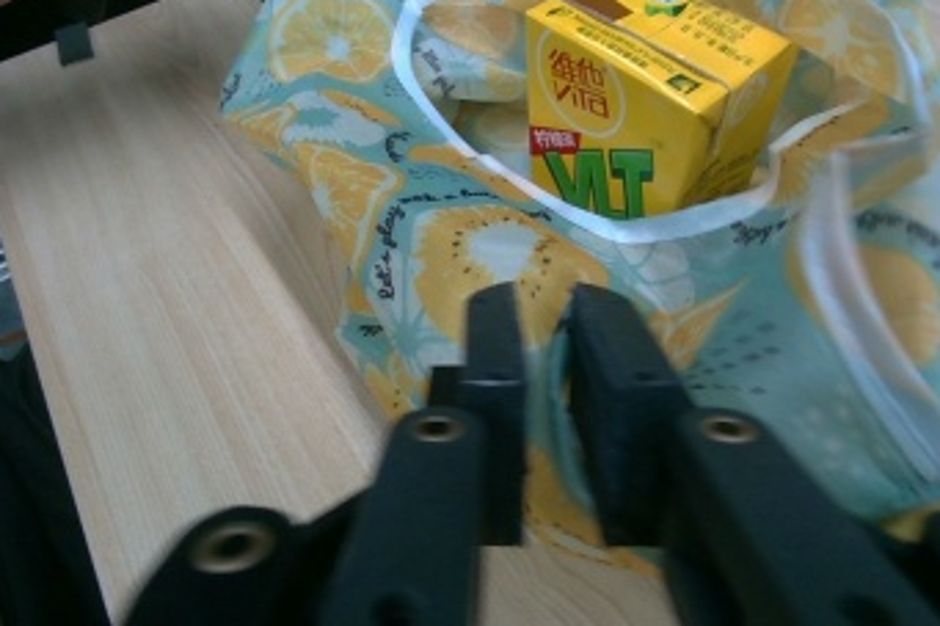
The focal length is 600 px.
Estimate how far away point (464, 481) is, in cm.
6.0
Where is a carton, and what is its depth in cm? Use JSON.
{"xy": [657, 70], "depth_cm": 15.2}
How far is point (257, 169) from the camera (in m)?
0.31
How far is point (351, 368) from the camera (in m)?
0.24
